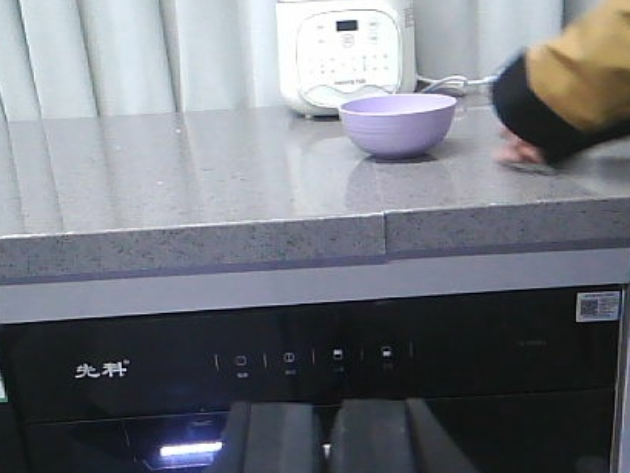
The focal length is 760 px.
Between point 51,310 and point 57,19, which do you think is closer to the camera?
point 51,310

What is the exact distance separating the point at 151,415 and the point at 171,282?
148 mm

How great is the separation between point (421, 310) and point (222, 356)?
0.20 metres

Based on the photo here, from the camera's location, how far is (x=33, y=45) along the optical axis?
4.171ft

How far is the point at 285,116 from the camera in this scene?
1186 mm

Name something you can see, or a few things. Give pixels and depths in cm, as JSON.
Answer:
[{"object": "bowl", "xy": [399, 122], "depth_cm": 81.8}]

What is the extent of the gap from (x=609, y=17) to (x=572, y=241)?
0.638ft

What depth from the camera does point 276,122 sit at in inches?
44.68

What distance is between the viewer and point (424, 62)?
127.3cm

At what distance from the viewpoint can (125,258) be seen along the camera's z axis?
69.7cm

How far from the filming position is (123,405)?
30.04 inches

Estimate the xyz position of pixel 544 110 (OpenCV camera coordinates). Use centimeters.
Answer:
(21.7, -12.0, 72.6)

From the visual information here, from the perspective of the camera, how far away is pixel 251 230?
685mm

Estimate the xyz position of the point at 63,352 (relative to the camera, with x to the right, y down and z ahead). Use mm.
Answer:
(-243, 113, 744)

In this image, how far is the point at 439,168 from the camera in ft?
2.67

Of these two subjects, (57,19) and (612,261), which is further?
(57,19)

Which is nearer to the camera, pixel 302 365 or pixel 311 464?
pixel 311 464

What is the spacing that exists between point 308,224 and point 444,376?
21.0cm
